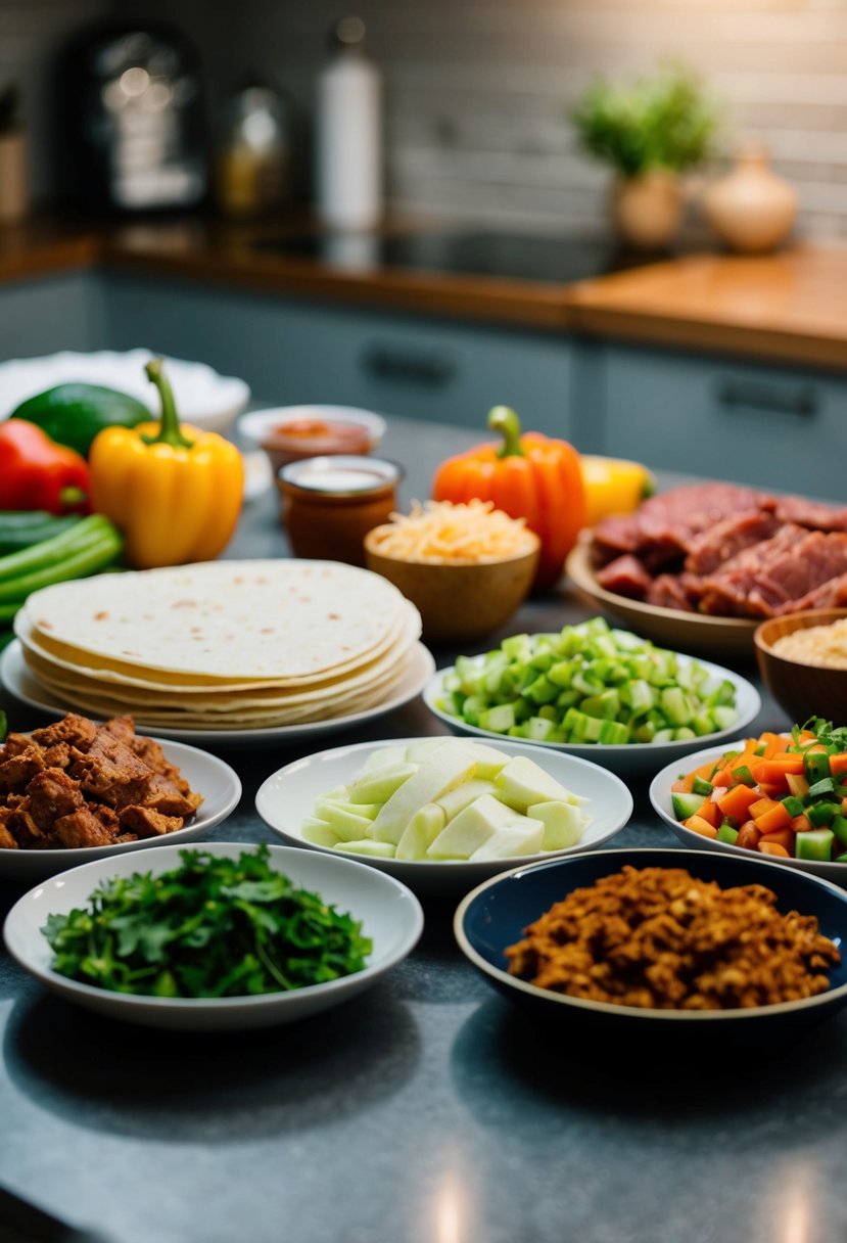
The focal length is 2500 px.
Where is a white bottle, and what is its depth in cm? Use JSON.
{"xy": [349, 134], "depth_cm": 294.0}
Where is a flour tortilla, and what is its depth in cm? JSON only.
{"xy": [219, 690], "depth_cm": 133.8}
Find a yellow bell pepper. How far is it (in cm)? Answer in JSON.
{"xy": [168, 485], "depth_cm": 158.7}
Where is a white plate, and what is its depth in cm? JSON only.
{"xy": [427, 873], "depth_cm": 117.3}
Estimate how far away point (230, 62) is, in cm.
318.7
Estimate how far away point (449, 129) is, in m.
2.982
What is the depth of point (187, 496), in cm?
159.6
